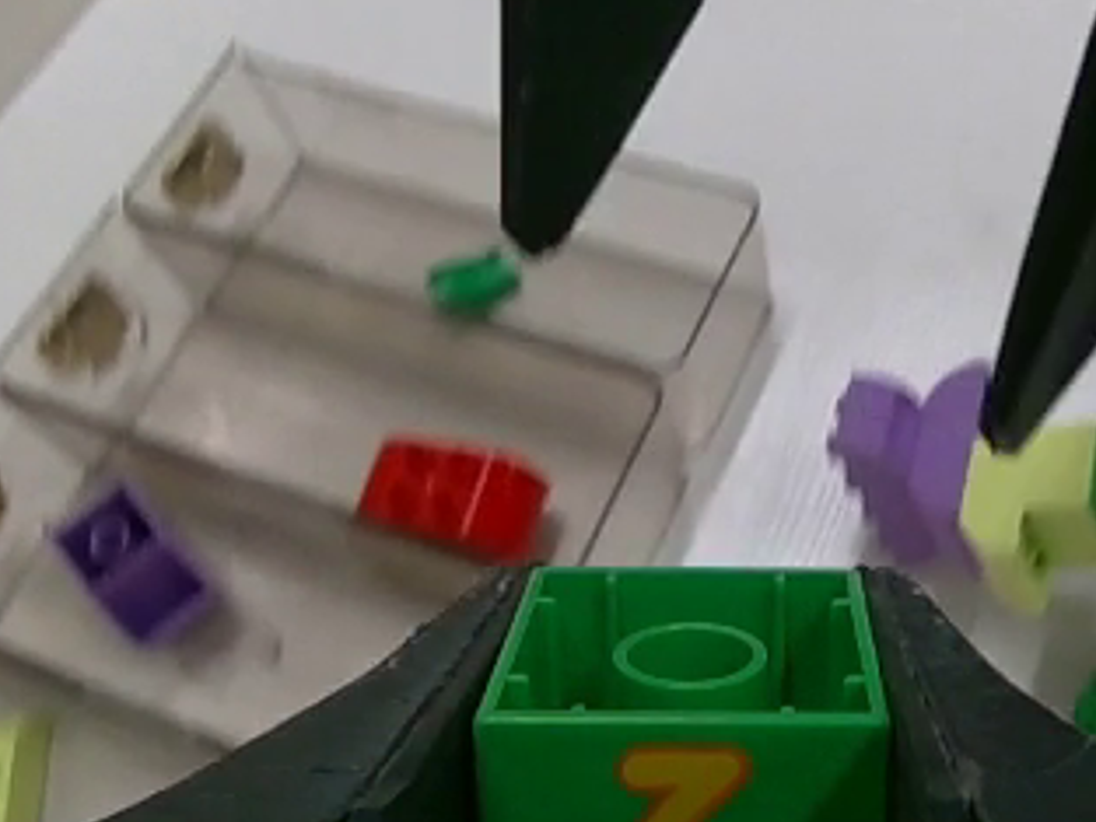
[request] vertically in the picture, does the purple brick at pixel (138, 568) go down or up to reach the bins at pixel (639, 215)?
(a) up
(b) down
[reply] (a) up
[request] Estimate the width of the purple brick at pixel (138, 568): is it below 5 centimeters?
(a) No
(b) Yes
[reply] (b) Yes
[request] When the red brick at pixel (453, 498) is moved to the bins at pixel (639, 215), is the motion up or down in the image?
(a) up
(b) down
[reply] (a) up
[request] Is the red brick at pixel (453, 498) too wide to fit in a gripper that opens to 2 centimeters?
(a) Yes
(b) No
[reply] (a) Yes
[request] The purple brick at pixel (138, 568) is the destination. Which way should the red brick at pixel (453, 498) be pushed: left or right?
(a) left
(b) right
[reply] (a) left
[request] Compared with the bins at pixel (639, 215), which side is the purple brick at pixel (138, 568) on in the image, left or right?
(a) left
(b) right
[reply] (a) left
